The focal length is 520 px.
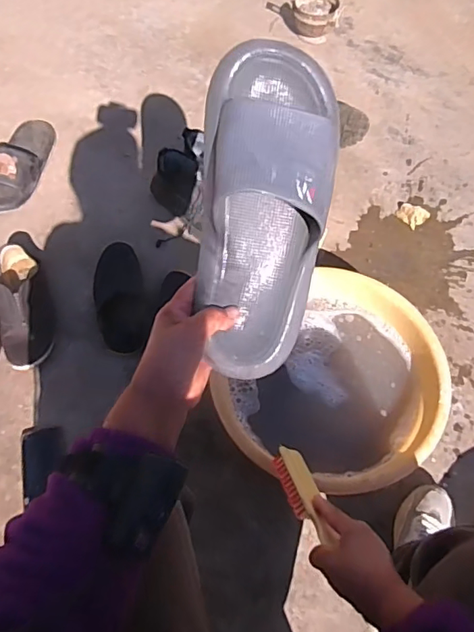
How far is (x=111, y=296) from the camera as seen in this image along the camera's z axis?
42.04 inches

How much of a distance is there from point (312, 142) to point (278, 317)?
0.506 feet

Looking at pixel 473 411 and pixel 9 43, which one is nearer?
pixel 473 411

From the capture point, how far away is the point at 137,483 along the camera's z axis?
0.39 metres

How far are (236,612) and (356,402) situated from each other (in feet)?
1.32

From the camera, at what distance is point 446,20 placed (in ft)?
5.54

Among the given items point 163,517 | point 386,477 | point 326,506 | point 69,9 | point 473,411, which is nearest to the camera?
point 163,517

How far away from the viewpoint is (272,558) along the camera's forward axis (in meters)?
0.92

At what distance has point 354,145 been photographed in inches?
54.08

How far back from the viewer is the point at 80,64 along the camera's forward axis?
1518 millimetres

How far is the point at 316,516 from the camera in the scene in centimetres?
60.4

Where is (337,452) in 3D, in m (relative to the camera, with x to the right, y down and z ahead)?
(0.183, 0.243, 0.953)

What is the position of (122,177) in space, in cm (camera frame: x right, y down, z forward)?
(-28.4, -34.7, 129.6)

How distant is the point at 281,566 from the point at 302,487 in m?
0.35

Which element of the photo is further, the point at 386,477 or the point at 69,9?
the point at 69,9

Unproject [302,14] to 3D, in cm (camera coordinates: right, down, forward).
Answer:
(19.8, -90.4, 153.2)

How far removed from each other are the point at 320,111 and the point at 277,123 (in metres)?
0.05

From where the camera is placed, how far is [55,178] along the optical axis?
130.1 cm

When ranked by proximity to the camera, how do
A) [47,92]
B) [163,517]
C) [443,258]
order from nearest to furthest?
[163,517]
[443,258]
[47,92]

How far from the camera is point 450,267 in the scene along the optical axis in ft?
3.99

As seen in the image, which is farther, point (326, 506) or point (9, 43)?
point (9, 43)

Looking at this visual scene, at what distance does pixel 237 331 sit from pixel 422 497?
629 millimetres

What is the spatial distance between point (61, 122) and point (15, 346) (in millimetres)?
677
